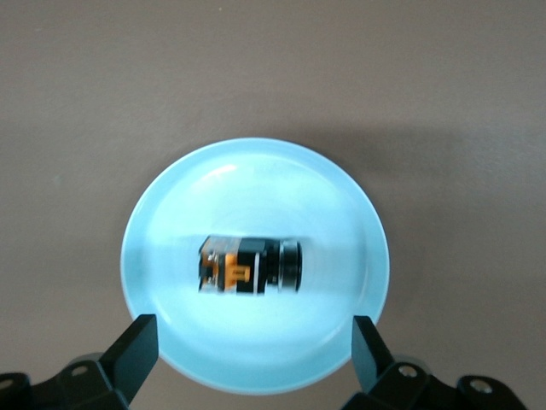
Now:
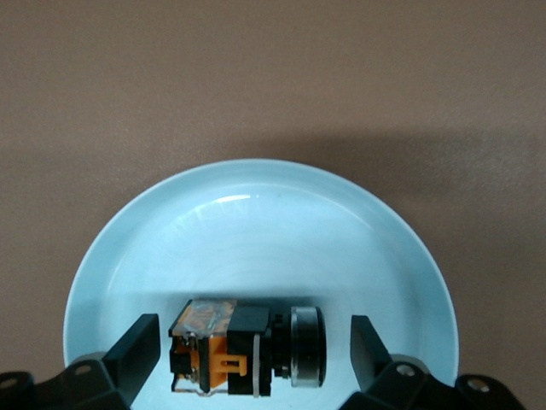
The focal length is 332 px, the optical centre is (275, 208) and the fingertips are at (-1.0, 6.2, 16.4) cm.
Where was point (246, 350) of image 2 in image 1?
[250, 263]
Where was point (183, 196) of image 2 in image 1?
[207, 162]
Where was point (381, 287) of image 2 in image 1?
[343, 233]
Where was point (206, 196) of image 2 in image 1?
[222, 163]
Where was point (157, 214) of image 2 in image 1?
[188, 174]
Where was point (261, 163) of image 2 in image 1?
[264, 141]
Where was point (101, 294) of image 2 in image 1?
[145, 234]
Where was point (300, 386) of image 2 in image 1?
[284, 291]
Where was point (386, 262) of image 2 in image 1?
[347, 216]
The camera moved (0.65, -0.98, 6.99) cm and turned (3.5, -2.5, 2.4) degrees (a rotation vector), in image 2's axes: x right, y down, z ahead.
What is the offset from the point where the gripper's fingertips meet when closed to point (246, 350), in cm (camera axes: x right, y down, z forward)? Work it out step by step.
In image 1: (250, 263)
Lens distortion: small
Without the rotation = (250, 263) rotated by (-3.5, 2.5, -2.4) degrees = (267, 285)
Disparity in y = 285 - 350 = -65 px
Pixels from centre = 285 - 208 = 77 px
Depth = (focal length · move down - pixels from centre · move ahead) / disparity = (332 · (-0.98) - 77 · 6.99) / (-65) = (-325.36 - 538.23) / (-65) = -863.59 / (-65) = 13.3 cm
Right of the camera = (x - centre x) · depth / focal length = (246 - 275) · 13.3 / 332 = -1.2 cm
Down from the camera = (y - centre y) · depth / focal length = (350 - 208) · 13.3 / 332 = 5.7 cm
From the fingertips = (right, down, depth) - fingertips = (-1.2, 5.7, 13.3) - (-1.0, 6.2, 16.4) = (-0.2, -0.5, -3.1) cm
Would the fingertips close on that exact spot? maybe
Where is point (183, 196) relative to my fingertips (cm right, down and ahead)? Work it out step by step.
In image 1: (207, 162)
Lens distortion: small
Without the rotation = (207, 162) rotated by (-3.5, 2.5, -2.4) degrees = (221, 185)
Disparity in x = 221 - 183 = 38 px
Pixels from centre = 221 - 275 = -54 px
Depth = (focal length · move right - pixels from centre · move ahead) / disparity = (332 · 0.65 - (-54) · 6.99) / 38 = (215.8 - (-377.46)) / 38 = 593.26 / 38 = 15.6 cm
Right of the camera = (x - centre x) · depth / focal length = (183 - 275) · 15.6 / 332 = -4.3 cm
Down from the camera = (y - centre y) · depth / focal length = (196 - 208) · 15.6 / 332 = -0.6 cm
From the fingertips = (right, down, depth) - fingertips = (-4.3, -0.6, 15.6) - (-1.0, 6.2, 16.4) = (-3.3, -6.8, -0.8) cm
Would the fingertips close on that exact spot? no
